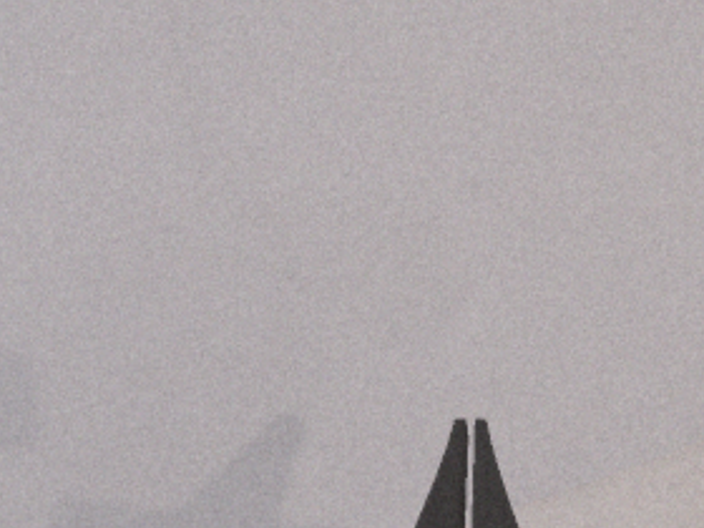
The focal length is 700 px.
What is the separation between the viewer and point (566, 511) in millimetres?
217

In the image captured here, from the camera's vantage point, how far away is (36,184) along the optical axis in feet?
0.895

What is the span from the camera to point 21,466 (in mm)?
263

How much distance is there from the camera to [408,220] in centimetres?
23.5

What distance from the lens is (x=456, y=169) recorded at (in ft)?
0.765

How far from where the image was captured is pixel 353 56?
24.6cm

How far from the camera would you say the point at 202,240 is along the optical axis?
9.93 inches

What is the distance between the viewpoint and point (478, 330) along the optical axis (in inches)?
8.91
